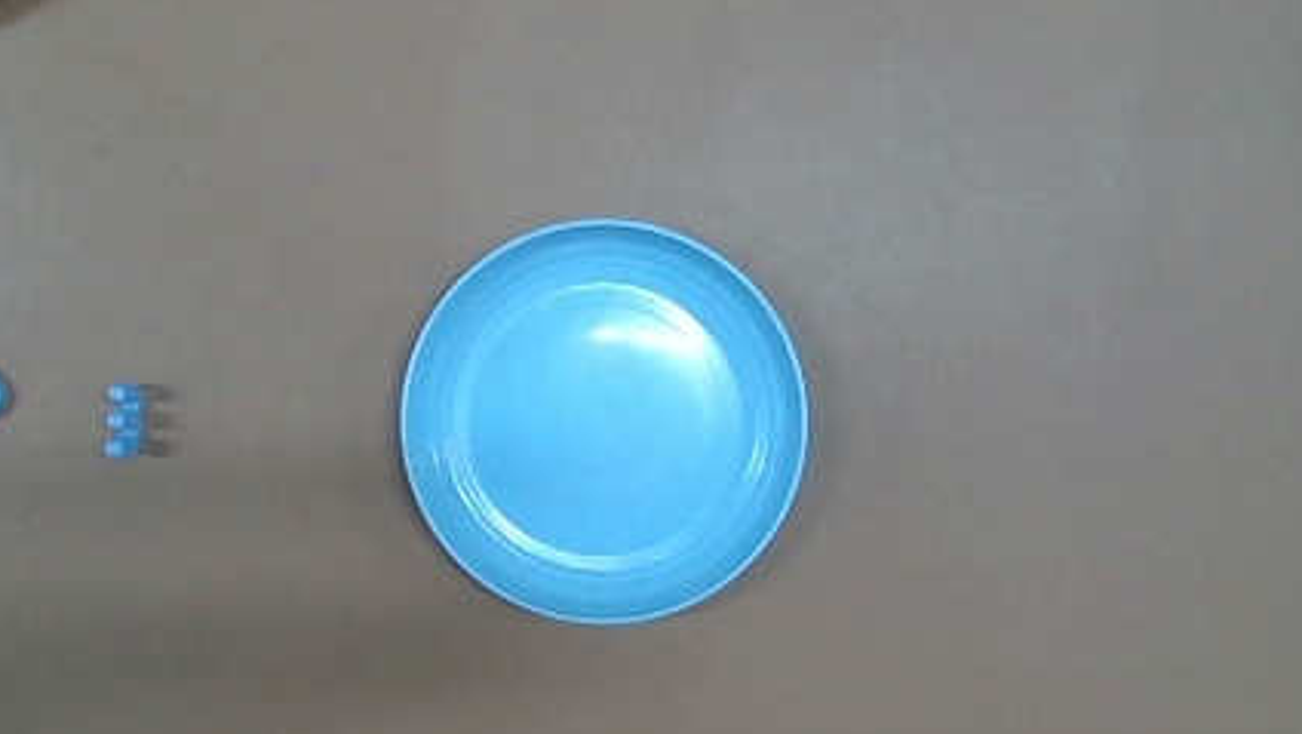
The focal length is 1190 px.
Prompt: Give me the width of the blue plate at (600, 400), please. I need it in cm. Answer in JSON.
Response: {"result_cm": 19.6}

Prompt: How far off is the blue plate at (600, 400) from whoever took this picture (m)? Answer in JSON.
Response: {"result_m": 0.596}

